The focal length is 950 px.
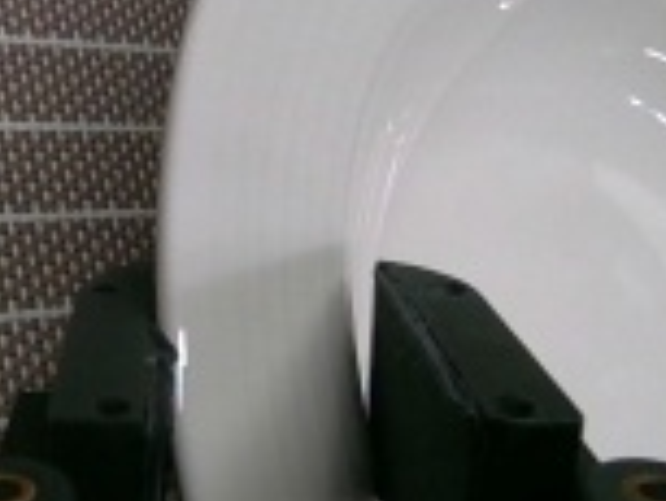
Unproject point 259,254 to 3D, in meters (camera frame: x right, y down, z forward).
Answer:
(-0.007, 0.000, 0.090)

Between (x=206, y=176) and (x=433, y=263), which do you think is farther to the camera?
(x=433, y=263)

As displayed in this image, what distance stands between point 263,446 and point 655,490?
32 mm

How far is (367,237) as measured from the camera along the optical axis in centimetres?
11.9

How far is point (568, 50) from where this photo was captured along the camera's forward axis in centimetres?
17.1

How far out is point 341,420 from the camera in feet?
0.300

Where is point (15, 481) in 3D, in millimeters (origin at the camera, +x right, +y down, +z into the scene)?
(-24, 17, 68)

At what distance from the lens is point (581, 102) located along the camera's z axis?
176 mm

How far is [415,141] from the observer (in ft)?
0.451

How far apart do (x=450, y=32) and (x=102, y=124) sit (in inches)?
1.99

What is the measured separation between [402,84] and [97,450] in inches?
2.75

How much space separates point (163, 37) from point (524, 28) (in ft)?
0.190

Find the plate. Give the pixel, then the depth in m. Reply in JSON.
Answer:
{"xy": [620, 206], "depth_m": 0.180}

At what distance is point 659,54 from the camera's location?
18.1 centimetres

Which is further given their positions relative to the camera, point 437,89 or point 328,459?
point 437,89

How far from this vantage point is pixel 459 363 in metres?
0.081

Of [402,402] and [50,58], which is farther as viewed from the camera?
[50,58]

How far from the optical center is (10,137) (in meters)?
0.121
